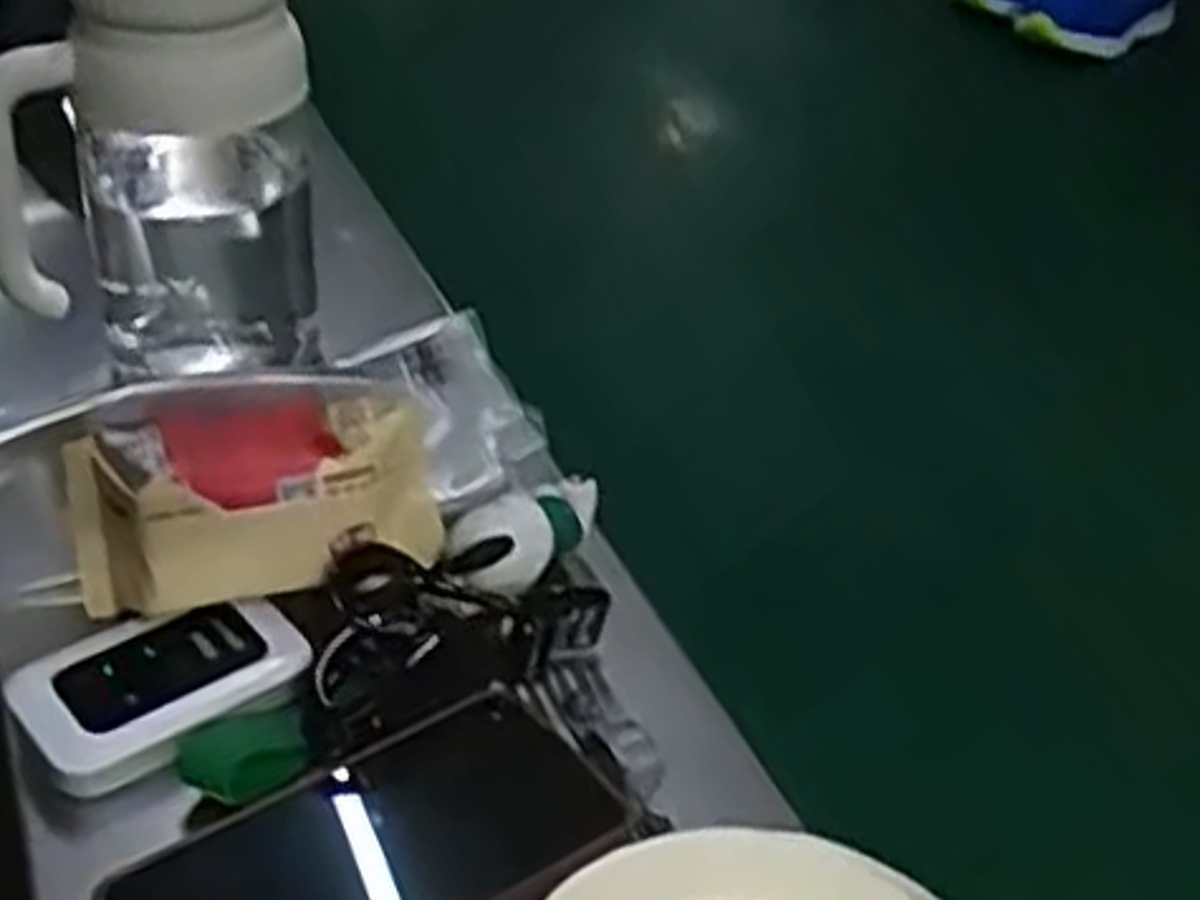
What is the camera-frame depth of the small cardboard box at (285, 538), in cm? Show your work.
Edge pixels: (69, 531), (427, 466)
Physical span across the line of sight ≈ 13.6 cm
Apparent span = √((427 - 69)² + (531 - 466)²) = 364 px
Focal length ≈ 1500 px
Depth = focal length × physical span / apparent span = 1500 × 13.6 / 364 = 56.0 cm
